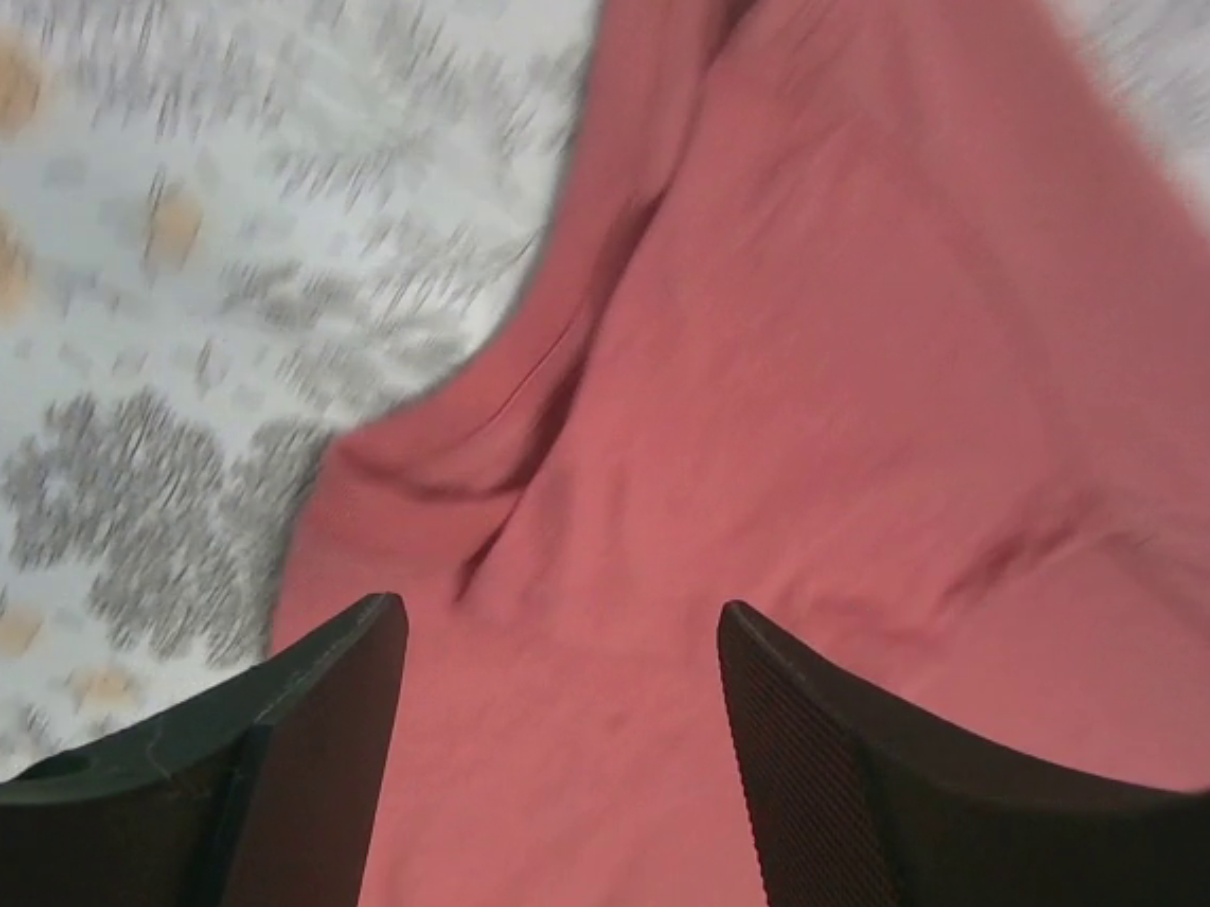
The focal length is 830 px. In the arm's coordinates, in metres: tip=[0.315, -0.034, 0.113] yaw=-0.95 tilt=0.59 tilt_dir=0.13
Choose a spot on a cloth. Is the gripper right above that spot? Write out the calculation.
Cloth: pixel (878, 350)
Spot straight below the gripper: (456, 465)
Gap right in the picture ≈ 0.135 m
Gap up in the picture ≈ 0.027 m
Picture right, in the arm's axes = (cos(yaw), sin(yaw)) = (cos(-0.95), sin(-0.95)) = (0.582, -0.813)
Picture up, in the arm's axes = (-sin(yaw), cos(yaw)) = (0.813, 0.582)
Move = gap right × picture right + gap up × picture up = 0.135 × (0.582, -0.813) + 0.027 × (0.813, 0.582) = (0.101, -0.094) m
Target = tip + move = (0.315, -0.034) + (0.101, -0.094) = (0.416, -0.128) m
Length of the move = √(0.101² + (-0.094)²) = 0.138 m
Lined up (within 0.02 m)? 0.138 ≥ 0.02, so no
